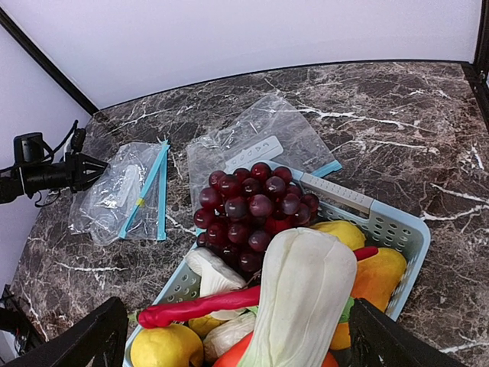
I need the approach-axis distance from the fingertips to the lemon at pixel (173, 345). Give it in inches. 2.5
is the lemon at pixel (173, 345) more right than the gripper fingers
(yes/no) no
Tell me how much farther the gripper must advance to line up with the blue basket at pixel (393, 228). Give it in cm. 11.7
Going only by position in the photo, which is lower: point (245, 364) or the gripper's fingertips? point (245, 364)
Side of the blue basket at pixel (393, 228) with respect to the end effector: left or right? right
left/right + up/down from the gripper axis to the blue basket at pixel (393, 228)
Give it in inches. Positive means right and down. 5.8, 1.8
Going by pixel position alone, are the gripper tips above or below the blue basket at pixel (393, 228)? below
